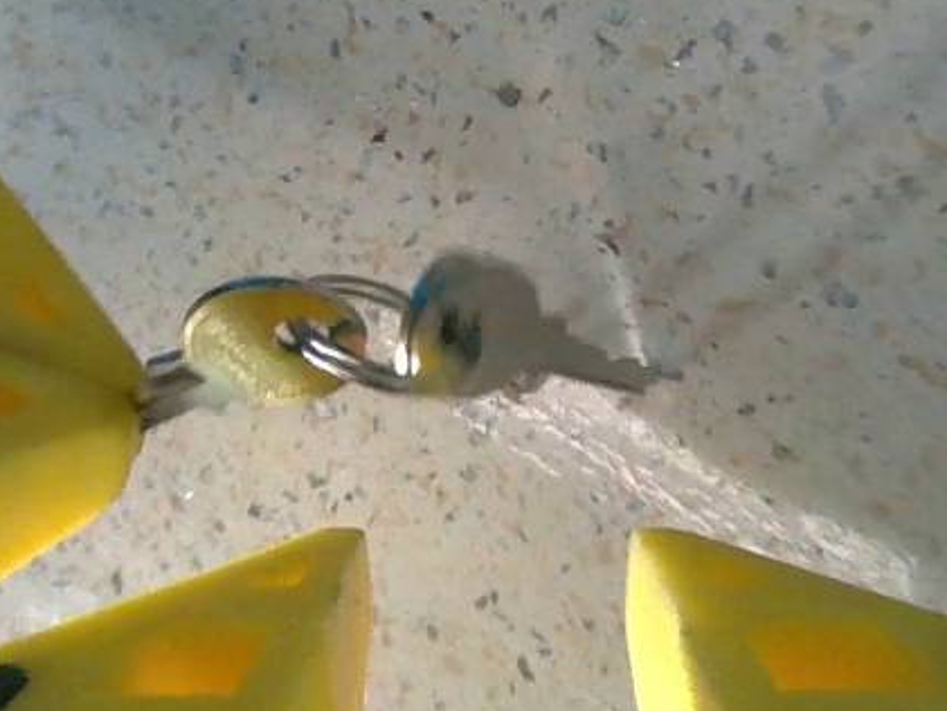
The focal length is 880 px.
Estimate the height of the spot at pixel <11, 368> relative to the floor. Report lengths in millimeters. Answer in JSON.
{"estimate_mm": 65}

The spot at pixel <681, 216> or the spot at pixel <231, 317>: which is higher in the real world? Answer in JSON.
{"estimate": "spot at pixel <231, 317>"}

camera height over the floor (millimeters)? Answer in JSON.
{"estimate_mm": 109}

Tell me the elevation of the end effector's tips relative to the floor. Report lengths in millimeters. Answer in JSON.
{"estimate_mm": 34}

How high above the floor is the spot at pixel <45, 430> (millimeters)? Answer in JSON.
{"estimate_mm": 65}

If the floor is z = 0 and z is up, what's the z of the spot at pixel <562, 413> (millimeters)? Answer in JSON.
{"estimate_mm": 0}

